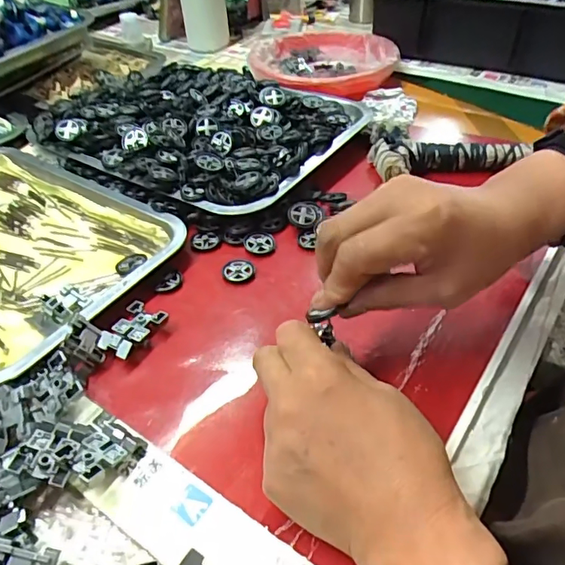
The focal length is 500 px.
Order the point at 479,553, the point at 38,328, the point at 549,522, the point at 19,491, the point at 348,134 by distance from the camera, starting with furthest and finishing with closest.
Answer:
the point at 348,134, the point at 38,328, the point at 19,491, the point at 549,522, the point at 479,553

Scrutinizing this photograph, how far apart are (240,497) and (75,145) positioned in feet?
1.39

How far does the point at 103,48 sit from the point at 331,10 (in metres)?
0.40

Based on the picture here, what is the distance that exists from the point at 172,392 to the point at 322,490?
0.13 m

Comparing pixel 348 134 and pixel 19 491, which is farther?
pixel 348 134

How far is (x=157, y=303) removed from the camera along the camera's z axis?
15.55 inches

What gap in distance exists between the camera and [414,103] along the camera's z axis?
0.62 m

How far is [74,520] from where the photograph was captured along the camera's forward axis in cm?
28.1

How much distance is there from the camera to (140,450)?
308 mm

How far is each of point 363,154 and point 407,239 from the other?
298mm

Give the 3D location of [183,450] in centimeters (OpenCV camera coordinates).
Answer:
(-6.0, 10.2, 30.6)

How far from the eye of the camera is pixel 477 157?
50.9 centimetres

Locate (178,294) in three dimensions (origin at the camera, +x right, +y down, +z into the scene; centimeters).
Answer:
(-8.4, 1.0, 40.9)

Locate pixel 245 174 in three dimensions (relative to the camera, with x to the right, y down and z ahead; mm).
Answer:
(-35, -101, 471)

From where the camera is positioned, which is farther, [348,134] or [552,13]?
[552,13]

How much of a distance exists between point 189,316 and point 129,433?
0.346ft

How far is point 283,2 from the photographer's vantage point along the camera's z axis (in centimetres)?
82.1

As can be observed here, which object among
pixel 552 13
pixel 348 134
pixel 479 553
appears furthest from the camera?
pixel 552 13

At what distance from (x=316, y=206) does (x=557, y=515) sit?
30.8cm

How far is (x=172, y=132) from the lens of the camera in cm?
52.1

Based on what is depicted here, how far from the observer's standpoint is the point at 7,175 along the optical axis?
0.55 meters

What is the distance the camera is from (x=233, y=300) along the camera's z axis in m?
0.40
